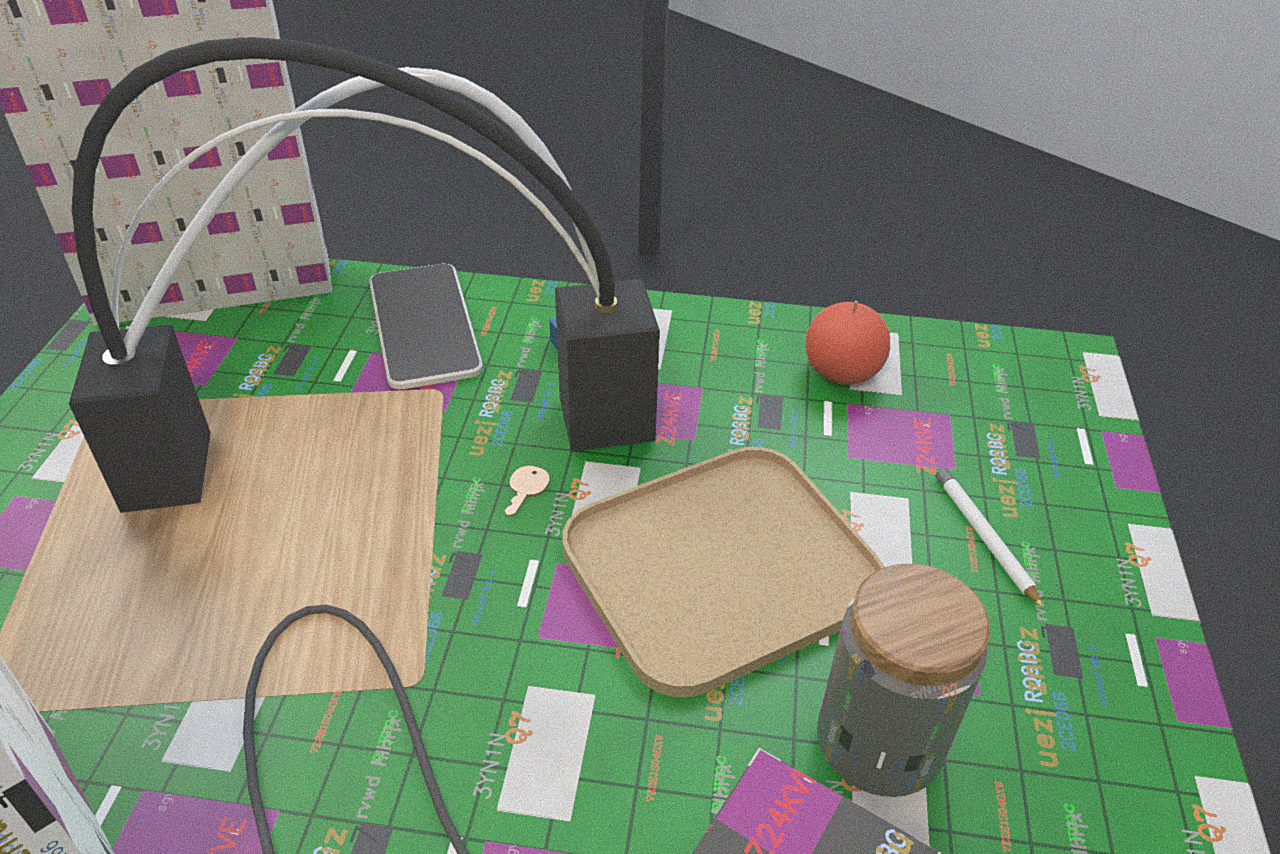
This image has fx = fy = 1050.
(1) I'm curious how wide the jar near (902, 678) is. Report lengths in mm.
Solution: 71 millimetres, roughly.
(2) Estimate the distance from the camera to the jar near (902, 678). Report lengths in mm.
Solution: The camera is 519 millimetres from the jar near (902, 678).
